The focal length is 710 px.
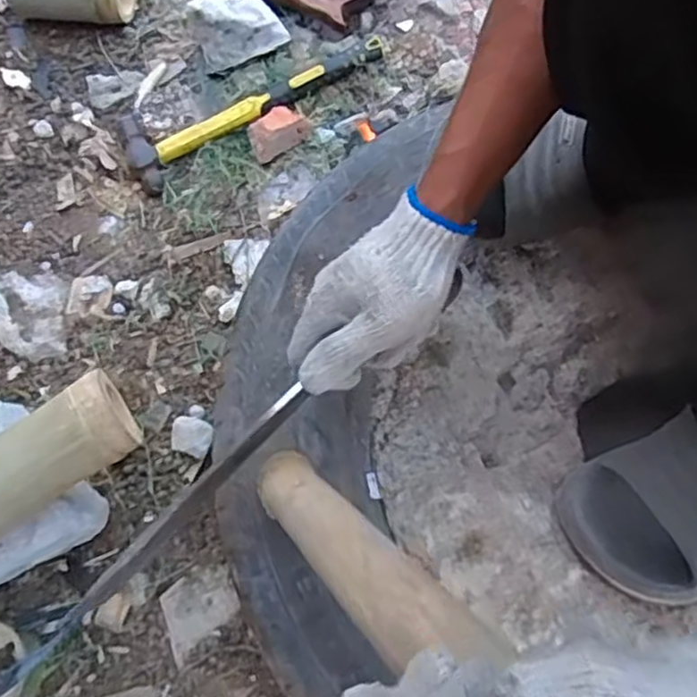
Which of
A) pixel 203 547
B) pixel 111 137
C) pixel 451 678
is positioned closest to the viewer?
pixel 451 678

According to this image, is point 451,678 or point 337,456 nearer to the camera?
point 451,678

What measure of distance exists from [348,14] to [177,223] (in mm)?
320

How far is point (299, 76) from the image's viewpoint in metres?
0.762

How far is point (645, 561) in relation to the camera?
0.492m

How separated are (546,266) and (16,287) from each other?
1.736 feet

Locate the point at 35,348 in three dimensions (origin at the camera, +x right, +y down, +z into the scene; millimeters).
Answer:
(-319, -3, 708)

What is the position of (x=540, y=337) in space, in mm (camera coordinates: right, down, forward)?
(153, -12, 580)

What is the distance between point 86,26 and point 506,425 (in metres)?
0.672

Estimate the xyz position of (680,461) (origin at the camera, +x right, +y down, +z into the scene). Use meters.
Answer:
(0.225, 0.073, 0.509)

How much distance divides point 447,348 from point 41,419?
12.71 inches

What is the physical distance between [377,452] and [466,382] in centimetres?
8.7

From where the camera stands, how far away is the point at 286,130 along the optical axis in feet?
2.450

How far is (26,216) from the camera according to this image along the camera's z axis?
0.746 meters

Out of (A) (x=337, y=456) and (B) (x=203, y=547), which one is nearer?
(A) (x=337, y=456)

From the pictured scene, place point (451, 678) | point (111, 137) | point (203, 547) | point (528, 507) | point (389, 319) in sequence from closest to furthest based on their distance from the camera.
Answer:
point (451, 678), point (389, 319), point (528, 507), point (203, 547), point (111, 137)

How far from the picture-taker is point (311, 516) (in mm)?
410

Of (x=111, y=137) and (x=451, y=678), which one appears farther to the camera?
(x=111, y=137)

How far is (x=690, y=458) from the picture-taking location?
20.00 inches

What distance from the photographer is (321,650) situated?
0.504 metres

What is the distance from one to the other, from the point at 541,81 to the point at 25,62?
25.84 inches

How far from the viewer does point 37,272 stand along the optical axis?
734 mm

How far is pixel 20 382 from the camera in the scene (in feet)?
2.332
